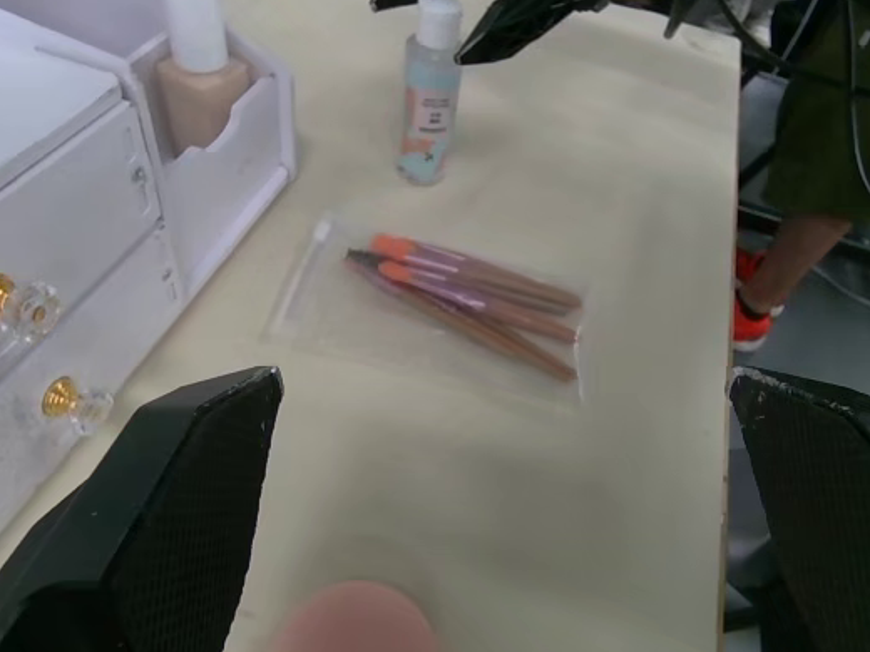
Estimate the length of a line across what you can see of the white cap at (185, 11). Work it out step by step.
Physical size ≈ 2.3 cm
Endpoints: (166, 15), (219, 6)
Size in pixels = √((219 - 166)² + (15 - 6)²) = 54 px
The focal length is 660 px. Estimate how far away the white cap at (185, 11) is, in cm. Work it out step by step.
Distance = focal length · physical size / size in pixels = 660 · 2.3 / 54 = 28.1 cm
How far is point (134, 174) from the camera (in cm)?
23.3
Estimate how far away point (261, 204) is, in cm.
34.6
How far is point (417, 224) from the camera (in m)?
0.374
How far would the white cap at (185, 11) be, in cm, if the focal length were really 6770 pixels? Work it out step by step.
Distance = focal length · physical size / size in pixels = 6770 · 2.3 / 54 = 288.4 cm
